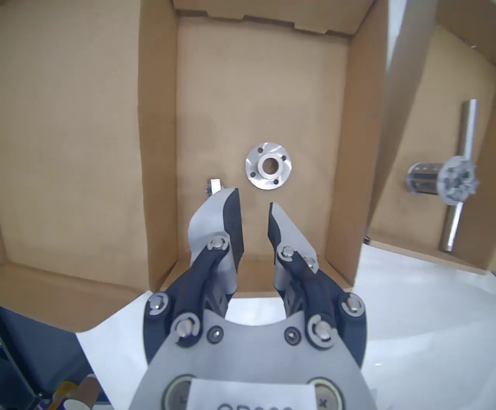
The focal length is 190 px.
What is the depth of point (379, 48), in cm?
17.5
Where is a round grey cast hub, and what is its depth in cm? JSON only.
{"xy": [267, 165], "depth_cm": 22.9}
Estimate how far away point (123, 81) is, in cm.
14.7
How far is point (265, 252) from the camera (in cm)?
25.1
